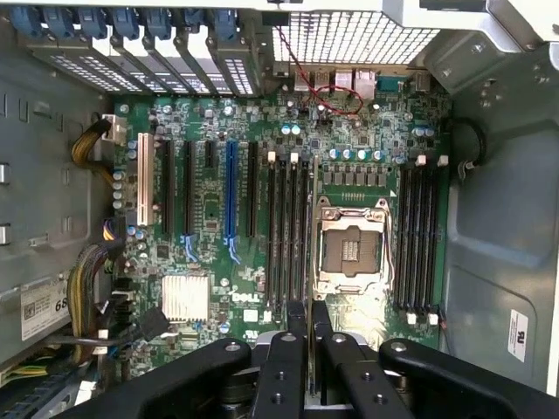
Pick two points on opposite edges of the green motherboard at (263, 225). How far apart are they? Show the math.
Physical span: about 30.6 cm
Edges: (126, 236), (445, 211)
Span in the image = sqrt((445 - 126)^2 + (236 - 211)^2) = 320 px
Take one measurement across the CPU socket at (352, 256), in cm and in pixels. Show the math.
Physical span: about 8.1 cm
Edges: (352, 292), (354, 208)
Span in the image = sqrt((354 - 352)^2 + (292 - 208)^2) = 84 px
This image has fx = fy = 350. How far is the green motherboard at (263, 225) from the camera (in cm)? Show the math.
Distance from the camera = focal length * physical span / span in the image = 350 * 30.6 / 320 = 33.5 cm
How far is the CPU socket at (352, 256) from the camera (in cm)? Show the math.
Distance from the camera = focal length * physical span / span in the image = 350 * 8.1 / 84 = 33.8 cm
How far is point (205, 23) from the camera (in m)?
0.210
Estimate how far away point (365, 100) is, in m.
0.302
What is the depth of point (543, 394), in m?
0.077
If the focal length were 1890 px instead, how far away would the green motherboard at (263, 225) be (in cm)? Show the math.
Distance from the camera = focal length * physical span / span in the image = 1890 * 30.6 / 320 = 180.7 cm
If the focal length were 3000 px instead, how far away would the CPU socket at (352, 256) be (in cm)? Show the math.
Distance from the camera = focal length * physical span / span in the image = 3000 * 8.1 / 84 = 289.3 cm
